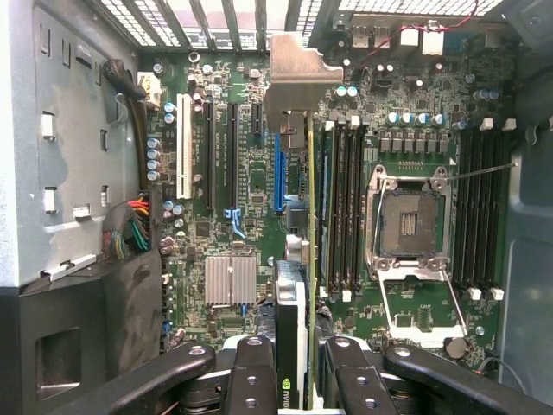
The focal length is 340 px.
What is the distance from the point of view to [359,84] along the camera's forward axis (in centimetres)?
29.3

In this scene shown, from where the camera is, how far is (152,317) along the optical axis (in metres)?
0.26

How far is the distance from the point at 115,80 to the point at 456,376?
24.6cm

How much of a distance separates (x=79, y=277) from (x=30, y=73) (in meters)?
0.10

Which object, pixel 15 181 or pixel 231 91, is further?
pixel 231 91

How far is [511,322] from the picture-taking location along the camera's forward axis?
0.993 ft

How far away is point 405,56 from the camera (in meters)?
0.28

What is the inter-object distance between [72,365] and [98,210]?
0.10 m

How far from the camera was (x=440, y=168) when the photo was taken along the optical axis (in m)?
0.30

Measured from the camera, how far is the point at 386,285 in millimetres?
309

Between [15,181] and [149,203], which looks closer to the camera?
[15,181]

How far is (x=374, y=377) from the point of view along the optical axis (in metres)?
0.09

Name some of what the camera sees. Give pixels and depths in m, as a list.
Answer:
- motherboard [234, 172]: 0.296 m
- gpu [290, 321]: 0.129 m

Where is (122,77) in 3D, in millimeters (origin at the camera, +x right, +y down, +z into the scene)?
(-104, -91, 229)

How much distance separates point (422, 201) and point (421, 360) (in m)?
0.23

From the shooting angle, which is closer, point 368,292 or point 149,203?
point 149,203

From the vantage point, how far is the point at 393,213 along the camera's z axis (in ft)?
0.99

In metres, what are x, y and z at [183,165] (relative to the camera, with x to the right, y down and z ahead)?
(-0.077, -0.038, 0.285)
